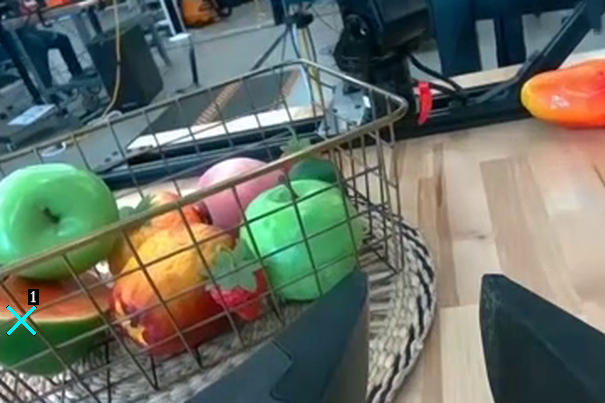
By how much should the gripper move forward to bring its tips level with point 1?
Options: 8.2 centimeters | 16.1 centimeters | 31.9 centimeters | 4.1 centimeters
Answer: 16.1 centimeters
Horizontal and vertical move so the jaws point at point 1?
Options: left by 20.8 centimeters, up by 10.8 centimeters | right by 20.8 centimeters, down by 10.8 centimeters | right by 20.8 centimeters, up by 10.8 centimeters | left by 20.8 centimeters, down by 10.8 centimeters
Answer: left by 20.8 centimeters, down by 10.8 centimeters
